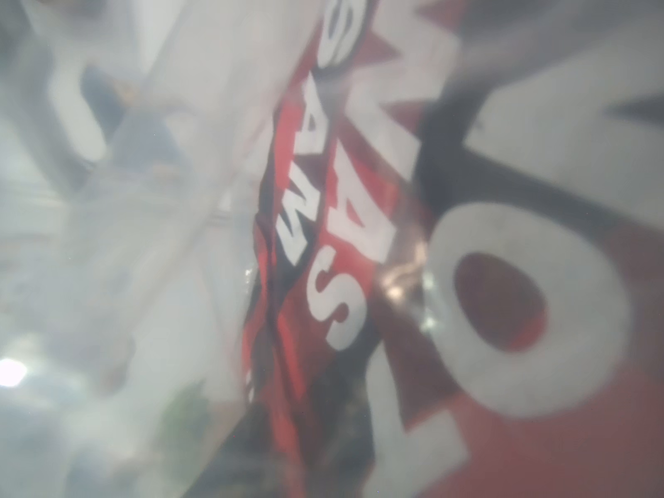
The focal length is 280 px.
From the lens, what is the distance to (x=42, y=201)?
2.128ft

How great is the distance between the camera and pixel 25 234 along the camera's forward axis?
0.619 m

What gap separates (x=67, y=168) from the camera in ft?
1.911

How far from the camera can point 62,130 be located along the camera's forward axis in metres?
0.511

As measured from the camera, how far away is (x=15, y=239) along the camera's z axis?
1.998 feet

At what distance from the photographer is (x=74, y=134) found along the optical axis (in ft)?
1.714

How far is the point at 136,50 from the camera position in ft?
1.288
